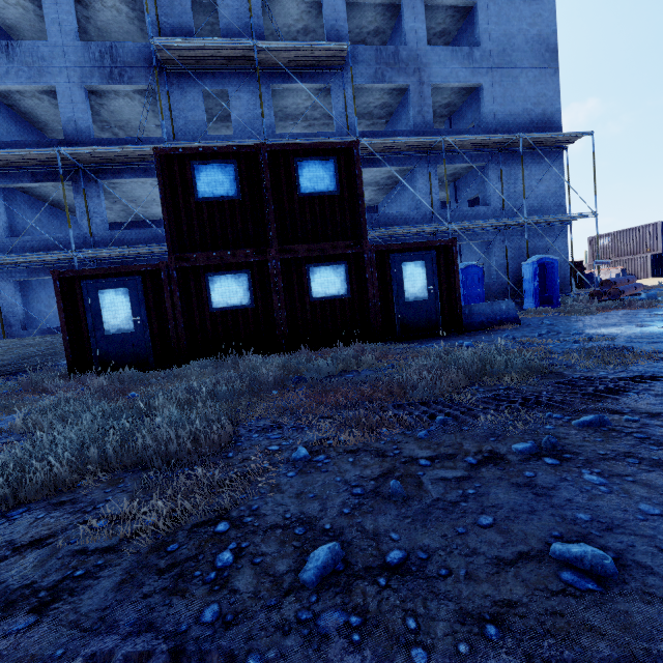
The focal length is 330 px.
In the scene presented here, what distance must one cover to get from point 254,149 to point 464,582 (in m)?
8.96

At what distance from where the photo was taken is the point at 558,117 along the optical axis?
18.0 meters

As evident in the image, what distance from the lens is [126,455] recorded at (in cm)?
281

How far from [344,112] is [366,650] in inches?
752

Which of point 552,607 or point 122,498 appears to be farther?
point 122,498

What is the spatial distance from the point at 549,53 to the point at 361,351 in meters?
21.7

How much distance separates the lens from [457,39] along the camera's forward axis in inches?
766

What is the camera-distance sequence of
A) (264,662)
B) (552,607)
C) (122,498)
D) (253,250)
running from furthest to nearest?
(253,250) → (122,498) → (552,607) → (264,662)

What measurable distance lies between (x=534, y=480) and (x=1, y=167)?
2090 cm

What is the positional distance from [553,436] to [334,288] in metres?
6.54

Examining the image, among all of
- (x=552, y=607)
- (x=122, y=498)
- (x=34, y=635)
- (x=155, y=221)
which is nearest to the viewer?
(x=552, y=607)

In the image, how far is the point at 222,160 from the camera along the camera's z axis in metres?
7.95

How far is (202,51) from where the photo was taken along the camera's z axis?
14.0 meters

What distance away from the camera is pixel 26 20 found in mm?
15836

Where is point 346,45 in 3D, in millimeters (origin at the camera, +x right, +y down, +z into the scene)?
(650, -12401, 14352)

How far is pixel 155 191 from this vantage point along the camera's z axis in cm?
1770

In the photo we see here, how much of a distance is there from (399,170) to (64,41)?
52.9ft

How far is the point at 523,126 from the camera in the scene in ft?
58.1

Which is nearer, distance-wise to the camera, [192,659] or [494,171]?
[192,659]

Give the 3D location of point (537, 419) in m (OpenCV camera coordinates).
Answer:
(1.73, 0.74, 2.79)

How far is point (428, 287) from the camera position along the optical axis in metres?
8.91

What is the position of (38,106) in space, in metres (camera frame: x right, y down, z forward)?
(-14.14, -10.89, 16.02)
